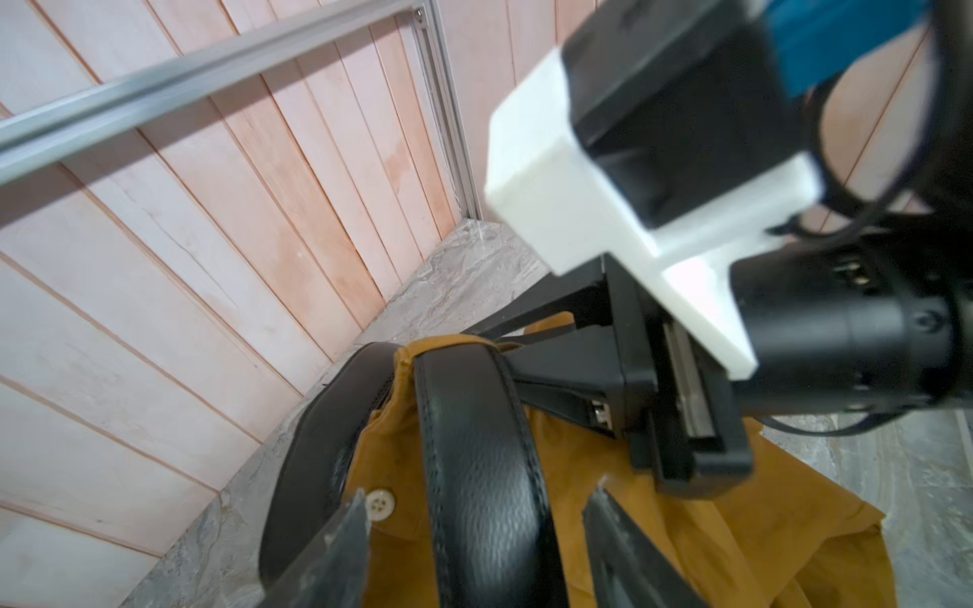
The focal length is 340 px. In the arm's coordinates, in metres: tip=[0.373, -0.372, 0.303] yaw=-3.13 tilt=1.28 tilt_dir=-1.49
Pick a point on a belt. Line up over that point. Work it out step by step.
Belt: at (475, 421)
Spot straight below the gripper: (477, 503)
Gap right in the picture ≈ 0.000 m
Gap up in the picture ≈ 0.021 m
Picture right, in the arm's axes = (cos(yaw), sin(yaw)) = (cos(-3.13), sin(-3.13)) = (-1.000, -0.012)
Picture up, in the arm's axes = (-sin(yaw), cos(yaw)) = (0.012, -1.000)
Move = gap right · picture right + gap up · picture up = 0.000 · (-1.000, -0.012) + 0.021 · (0.012, -1.000) = (0.000, -0.021) m
Target = tip + move = (0.373, -0.372) + (0.000, -0.021) = (0.373, -0.393) m
Length of the move = √(0.000² + (-0.021)²) = 0.021 m
Lined up before the move (within 0.02 m)? 0.021 ≥ 0.02, so no
